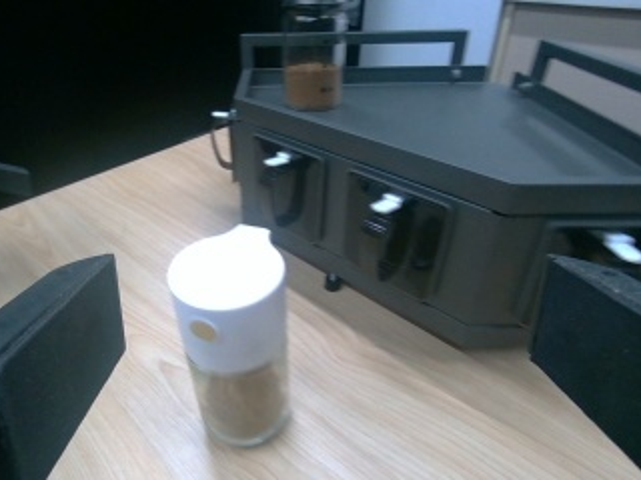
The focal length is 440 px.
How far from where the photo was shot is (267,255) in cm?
23.8

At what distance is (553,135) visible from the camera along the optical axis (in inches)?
15.83

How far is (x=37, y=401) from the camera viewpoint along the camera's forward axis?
62 millimetres

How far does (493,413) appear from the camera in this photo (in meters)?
0.306

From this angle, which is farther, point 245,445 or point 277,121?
point 277,121

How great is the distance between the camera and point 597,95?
144.3 cm

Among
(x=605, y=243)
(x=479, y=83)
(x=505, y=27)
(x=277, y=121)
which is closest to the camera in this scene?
(x=605, y=243)

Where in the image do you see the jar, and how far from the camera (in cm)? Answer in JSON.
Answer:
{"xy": [231, 331], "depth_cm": 21.8}

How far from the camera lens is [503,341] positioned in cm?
32.3

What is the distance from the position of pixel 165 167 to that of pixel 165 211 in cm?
13.4

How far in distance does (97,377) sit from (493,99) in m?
0.507

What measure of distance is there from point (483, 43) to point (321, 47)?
1.406 m

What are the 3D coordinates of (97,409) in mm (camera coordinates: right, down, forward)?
(-158, 120, 295)

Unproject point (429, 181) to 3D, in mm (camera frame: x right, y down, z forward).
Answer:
(69, -38, 284)

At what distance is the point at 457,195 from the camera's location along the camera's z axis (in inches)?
10.80

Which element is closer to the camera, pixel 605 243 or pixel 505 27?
pixel 605 243

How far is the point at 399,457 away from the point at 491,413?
0.075 meters

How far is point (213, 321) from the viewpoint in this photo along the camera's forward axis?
0.693ft
